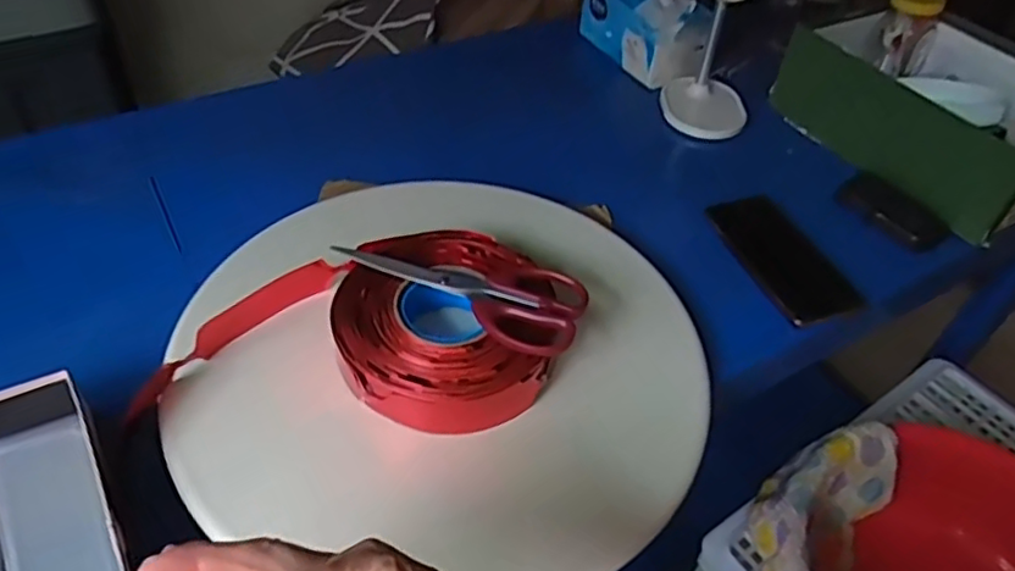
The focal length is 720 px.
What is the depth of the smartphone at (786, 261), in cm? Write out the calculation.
Edge pixels: (730, 201), (832, 317)
Real span across the line of sight ≈ 14.7 cm
Apparent span = √((832 - 730)² + (317 - 201)²) = 154 px
Depth = focal length · real span / apparent span = 720 · 14.7 / 154 = 68.7 cm
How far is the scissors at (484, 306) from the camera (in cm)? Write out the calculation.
Edge pixels: (332, 249), (570, 277)
Real span across the line of sight ≈ 18.7 cm
Apparent span = √((570 - 332)² + (277 - 249)²) = 240 px
Depth = focal length · real span / apparent span = 720 · 18.7 / 240 = 56.1 cm
